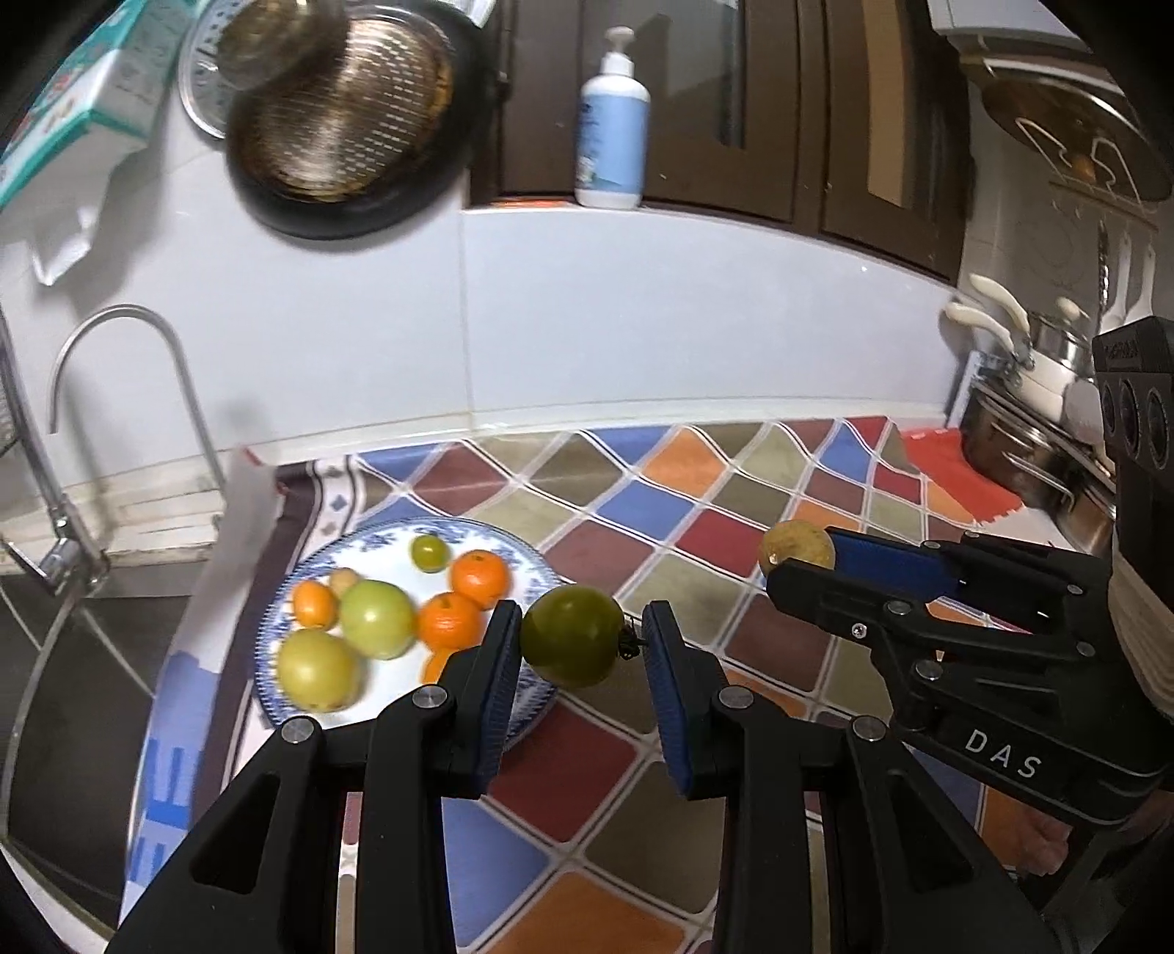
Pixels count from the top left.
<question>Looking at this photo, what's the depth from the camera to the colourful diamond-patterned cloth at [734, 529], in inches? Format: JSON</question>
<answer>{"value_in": 14.6}</answer>
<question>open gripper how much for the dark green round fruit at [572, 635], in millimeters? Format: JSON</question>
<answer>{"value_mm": 28}</answer>
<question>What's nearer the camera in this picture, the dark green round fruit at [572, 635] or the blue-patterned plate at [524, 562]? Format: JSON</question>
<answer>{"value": "dark green round fruit"}</answer>
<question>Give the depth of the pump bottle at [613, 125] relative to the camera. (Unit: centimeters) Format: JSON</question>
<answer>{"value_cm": 28.1}</answer>
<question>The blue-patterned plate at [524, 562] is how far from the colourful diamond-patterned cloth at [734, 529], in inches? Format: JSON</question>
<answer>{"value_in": 7.1}</answer>
